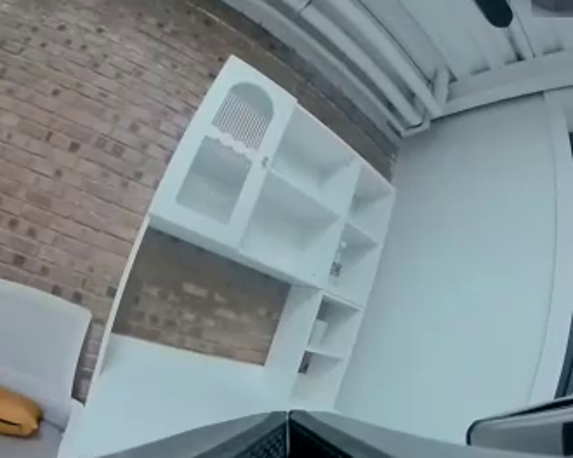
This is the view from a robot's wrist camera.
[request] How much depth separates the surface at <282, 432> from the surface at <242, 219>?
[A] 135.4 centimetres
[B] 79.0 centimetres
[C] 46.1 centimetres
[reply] [B] 79.0 centimetres
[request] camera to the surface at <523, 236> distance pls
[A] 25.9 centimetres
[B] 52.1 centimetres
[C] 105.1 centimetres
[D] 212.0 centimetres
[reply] [C] 105.1 centimetres
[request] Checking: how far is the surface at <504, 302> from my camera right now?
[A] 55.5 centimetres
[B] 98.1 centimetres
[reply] [B] 98.1 centimetres
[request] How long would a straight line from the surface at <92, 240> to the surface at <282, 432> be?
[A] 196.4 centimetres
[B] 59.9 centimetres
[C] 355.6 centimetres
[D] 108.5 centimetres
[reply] [D] 108.5 centimetres
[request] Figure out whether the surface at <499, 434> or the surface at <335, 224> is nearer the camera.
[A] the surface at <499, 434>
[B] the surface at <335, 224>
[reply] [A] the surface at <499, 434>
